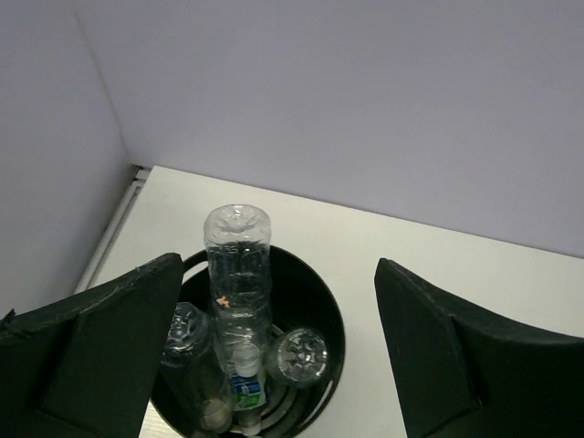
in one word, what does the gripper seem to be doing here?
grasping
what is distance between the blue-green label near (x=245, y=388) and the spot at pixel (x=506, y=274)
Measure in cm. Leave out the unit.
54.7
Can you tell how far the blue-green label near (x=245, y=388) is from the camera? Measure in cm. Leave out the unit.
45.1
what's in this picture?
a round black container with several clear plastic bottles in it sits on a white surface between two dark gripper fingers, with a plain pale wall behind.
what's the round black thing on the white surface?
a bin or bucket
